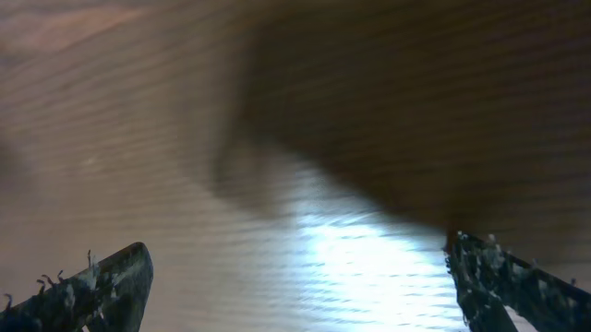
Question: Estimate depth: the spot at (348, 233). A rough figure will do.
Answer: 0.11 m

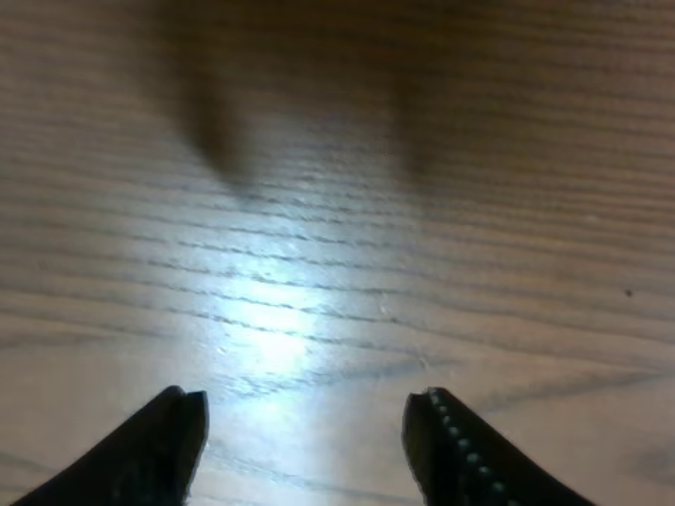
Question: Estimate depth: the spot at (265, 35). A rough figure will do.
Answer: 0.11 m

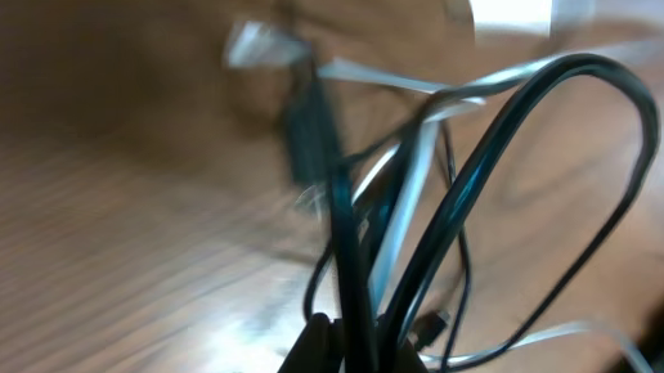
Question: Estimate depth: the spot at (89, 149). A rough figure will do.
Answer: 0.21 m

